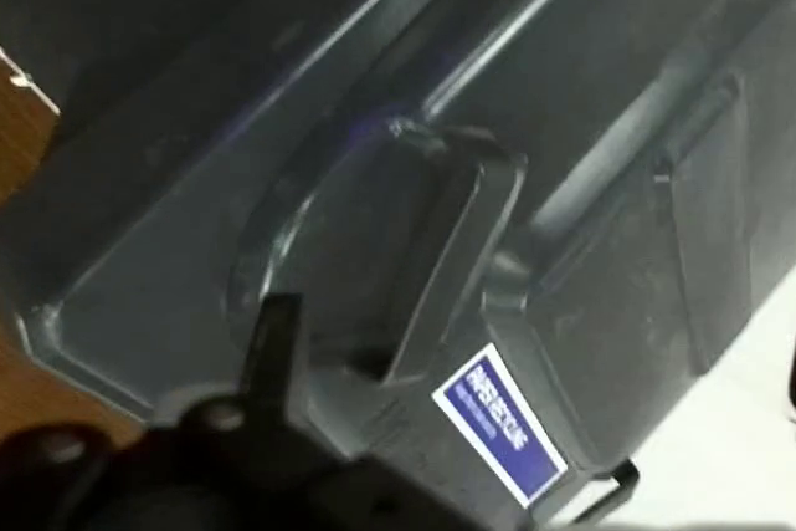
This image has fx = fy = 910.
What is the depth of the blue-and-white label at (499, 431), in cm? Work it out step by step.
True size ≈ 3.4 cm
Edges: (476, 451), (530, 408)
Size in the image = √((530 − 476)² + (451 − 408)²) = 69 px
Depth = focal length × true size / size in the image = 910 × 3.4 / 69 = 44.8 cm
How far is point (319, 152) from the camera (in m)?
0.303
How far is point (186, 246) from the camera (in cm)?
30.1
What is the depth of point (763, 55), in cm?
38.3
